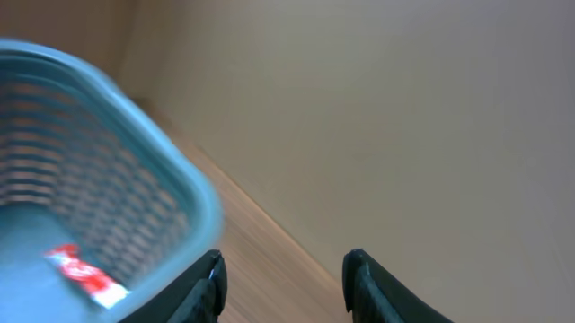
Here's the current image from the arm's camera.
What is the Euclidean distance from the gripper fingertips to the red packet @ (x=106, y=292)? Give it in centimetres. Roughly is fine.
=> roughly 41 centimetres
